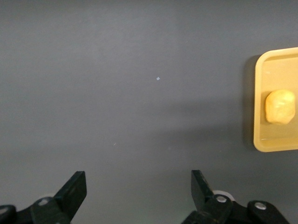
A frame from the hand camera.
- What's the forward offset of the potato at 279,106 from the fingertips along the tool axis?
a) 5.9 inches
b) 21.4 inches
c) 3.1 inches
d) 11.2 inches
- d
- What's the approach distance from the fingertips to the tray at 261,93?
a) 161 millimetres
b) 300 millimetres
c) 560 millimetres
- b
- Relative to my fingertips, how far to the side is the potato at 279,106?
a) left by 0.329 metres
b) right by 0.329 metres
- b
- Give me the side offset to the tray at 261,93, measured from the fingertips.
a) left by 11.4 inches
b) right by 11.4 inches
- b
